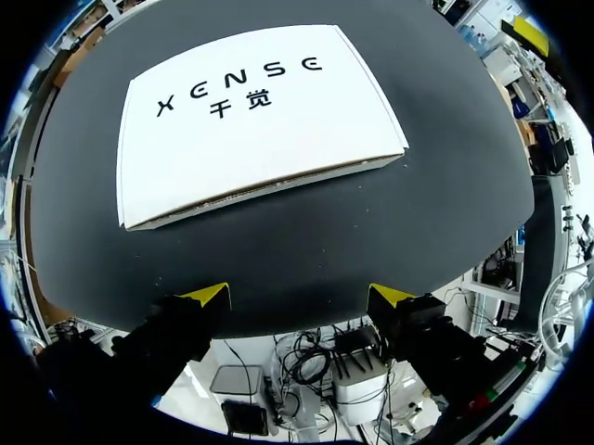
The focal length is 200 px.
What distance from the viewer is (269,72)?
10.3 centimetres

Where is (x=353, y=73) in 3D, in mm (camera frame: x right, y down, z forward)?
(38, -102, 107)

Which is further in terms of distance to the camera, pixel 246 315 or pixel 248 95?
pixel 246 315

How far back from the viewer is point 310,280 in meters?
0.138

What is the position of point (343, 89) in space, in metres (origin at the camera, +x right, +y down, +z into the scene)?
(0.029, -0.084, 0.106)

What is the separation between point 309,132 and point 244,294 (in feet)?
0.388

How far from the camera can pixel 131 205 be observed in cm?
9.1

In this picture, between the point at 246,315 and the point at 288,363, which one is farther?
the point at 288,363

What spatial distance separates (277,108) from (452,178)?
0.181 metres

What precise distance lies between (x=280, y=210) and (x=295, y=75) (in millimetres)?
95

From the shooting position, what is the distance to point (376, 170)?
14.6 centimetres

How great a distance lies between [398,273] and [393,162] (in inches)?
3.66

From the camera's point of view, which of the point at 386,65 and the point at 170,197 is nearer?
the point at 170,197

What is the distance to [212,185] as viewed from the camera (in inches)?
3.81

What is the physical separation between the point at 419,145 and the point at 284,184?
5.39 inches

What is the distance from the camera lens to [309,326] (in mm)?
136

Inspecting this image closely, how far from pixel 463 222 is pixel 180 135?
10.21 inches

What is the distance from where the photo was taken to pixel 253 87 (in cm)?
10.1

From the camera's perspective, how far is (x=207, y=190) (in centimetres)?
9.6

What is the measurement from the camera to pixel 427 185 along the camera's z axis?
0.492 feet

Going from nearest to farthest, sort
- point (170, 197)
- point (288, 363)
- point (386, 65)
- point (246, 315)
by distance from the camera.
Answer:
1. point (170, 197)
2. point (246, 315)
3. point (386, 65)
4. point (288, 363)

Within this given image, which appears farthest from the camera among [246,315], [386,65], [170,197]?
[386,65]

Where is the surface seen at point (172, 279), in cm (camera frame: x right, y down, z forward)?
(-10.2, 5.0, 12.8)
